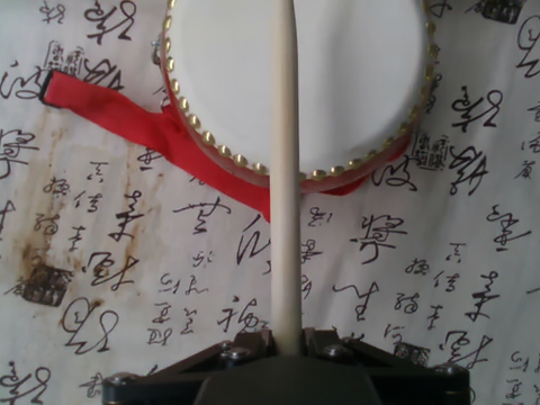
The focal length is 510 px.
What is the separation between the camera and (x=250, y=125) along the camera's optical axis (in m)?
0.297

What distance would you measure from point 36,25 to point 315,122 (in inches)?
9.98

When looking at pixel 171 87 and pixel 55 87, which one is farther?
pixel 55 87

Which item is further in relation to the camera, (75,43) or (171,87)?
(75,43)

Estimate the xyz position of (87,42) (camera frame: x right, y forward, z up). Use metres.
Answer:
(-0.144, 0.409, 0.126)

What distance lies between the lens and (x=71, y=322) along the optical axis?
0.415 meters

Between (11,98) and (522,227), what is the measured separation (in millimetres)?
424

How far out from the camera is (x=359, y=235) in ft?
1.351

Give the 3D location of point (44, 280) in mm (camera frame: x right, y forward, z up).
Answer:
(-178, 415, -62)

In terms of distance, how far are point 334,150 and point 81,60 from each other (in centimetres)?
23.2

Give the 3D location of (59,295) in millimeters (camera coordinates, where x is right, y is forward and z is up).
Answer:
(-167, 415, -73)

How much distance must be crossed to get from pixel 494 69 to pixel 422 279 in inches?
7.16

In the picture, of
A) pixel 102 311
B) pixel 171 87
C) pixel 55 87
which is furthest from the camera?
pixel 102 311

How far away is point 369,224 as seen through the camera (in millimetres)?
412

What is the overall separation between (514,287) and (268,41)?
11.40 inches

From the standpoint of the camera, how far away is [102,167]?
0.412 metres

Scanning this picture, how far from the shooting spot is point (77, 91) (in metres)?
0.391

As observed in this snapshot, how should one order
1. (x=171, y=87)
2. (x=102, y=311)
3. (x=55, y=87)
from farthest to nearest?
(x=102, y=311), (x=55, y=87), (x=171, y=87)

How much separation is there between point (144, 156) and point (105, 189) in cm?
4.1

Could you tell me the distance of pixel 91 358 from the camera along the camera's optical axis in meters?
0.416

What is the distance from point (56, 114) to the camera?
410 mm

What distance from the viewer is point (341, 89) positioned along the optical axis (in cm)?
29.6
